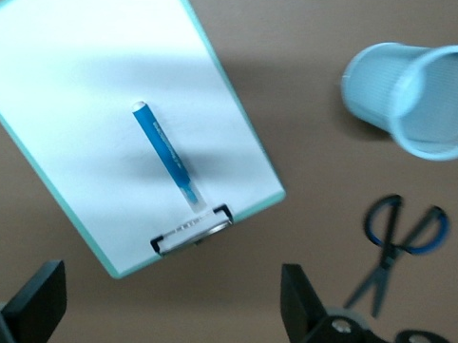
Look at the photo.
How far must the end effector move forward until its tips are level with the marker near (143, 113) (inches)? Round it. 8
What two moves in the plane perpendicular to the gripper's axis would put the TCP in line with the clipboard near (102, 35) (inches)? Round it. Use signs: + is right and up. -3, 5
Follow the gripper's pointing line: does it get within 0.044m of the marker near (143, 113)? No.
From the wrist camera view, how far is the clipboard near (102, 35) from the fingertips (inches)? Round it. 10
